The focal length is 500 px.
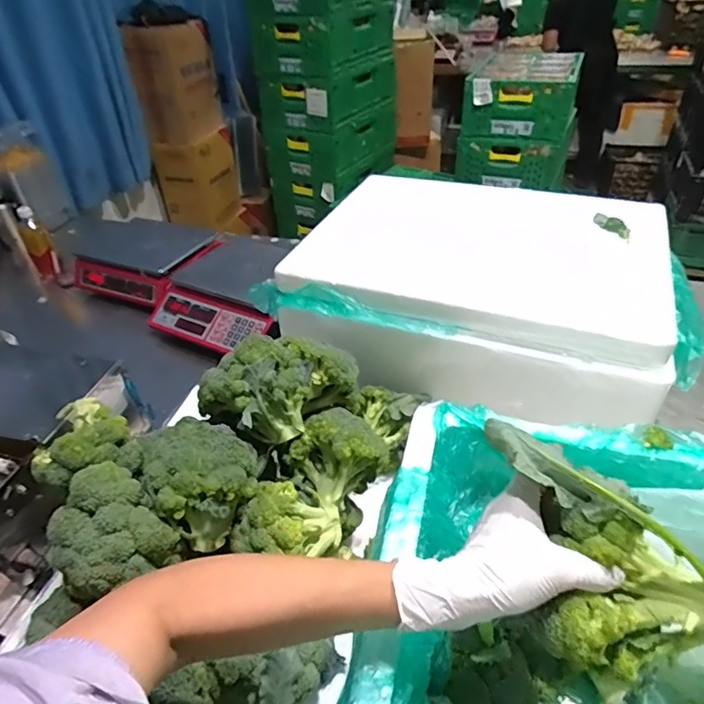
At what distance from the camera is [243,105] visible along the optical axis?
102.43 inches

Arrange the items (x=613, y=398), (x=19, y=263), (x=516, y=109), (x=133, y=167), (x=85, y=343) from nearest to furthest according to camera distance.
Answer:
(x=613, y=398)
(x=85, y=343)
(x=19, y=263)
(x=516, y=109)
(x=133, y=167)

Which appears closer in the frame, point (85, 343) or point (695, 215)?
point (85, 343)

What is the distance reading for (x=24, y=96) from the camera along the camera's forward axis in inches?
64.61

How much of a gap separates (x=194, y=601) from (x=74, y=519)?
240 millimetres

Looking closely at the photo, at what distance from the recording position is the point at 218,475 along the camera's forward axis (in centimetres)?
51.8

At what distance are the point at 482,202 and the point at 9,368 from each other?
2.889 feet

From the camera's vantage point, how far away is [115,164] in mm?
1982

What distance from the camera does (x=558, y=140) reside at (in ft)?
6.113

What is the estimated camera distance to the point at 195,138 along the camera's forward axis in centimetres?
213.2

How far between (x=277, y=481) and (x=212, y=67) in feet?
7.449

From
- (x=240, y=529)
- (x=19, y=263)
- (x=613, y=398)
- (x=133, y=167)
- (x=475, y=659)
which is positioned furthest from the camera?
(x=133, y=167)

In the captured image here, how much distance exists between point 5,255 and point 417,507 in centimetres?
159.0

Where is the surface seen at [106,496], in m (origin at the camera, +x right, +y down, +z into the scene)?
(-0.244, 0.143, 0.497)

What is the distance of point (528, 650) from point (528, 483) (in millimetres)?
260

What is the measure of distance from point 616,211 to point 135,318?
104.7cm

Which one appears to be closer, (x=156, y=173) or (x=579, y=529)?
(x=579, y=529)

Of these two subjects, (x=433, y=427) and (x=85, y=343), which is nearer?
(x=433, y=427)

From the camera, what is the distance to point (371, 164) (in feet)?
7.977

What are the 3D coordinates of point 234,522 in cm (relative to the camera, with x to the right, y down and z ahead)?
(-13.0, 18.9, 55.3)

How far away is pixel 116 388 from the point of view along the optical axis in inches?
32.09

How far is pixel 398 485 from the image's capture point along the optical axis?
19.67 inches

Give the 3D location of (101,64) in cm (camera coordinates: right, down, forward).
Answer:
(-96.1, -110.4, 192.0)
